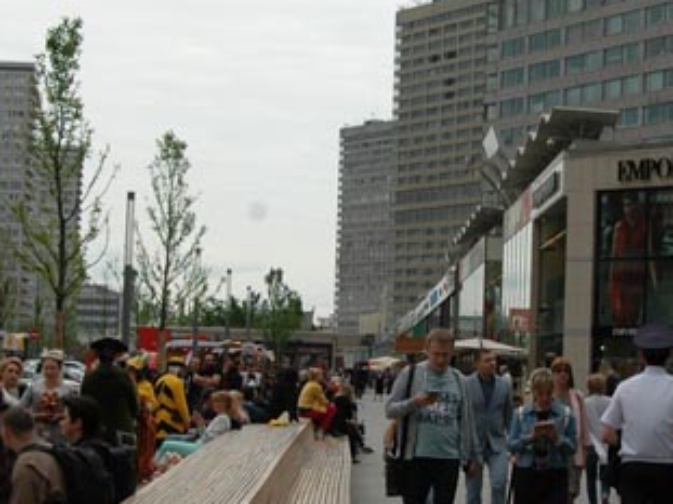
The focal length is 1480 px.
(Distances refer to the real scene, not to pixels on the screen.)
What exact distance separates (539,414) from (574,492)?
1980mm

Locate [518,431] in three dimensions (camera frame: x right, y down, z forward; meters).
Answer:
(1.36, 1.34, 10.90)

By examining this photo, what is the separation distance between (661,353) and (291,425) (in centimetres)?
1367

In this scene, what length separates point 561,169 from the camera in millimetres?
46672

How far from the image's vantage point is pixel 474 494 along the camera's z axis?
1365cm

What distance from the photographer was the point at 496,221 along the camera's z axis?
78070 mm

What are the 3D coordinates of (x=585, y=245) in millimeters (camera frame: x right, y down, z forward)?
(7832, -203, 46173)

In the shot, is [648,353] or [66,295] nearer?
[648,353]

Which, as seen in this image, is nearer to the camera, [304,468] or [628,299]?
[304,468]

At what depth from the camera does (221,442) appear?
15924 mm

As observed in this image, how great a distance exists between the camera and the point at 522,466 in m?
10.2

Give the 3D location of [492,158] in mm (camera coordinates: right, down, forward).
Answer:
(7891, -4689, 74624)

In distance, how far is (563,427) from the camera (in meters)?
10.8

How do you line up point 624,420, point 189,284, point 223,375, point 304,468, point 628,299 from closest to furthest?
1. point 624,420
2. point 304,468
3. point 223,375
4. point 628,299
5. point 189,284

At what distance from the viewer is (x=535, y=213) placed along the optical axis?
53.9 metres

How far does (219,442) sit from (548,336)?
1454 inches

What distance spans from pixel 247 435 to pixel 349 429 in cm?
886

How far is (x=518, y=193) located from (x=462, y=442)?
58.0 m

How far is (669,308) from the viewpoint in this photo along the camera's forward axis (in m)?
44.3

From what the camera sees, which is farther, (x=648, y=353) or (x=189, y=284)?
(x=189, y=284)

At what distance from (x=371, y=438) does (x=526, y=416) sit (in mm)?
26703

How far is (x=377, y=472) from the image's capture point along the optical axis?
24881mm

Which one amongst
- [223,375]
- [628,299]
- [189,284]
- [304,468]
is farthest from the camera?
[189,284]
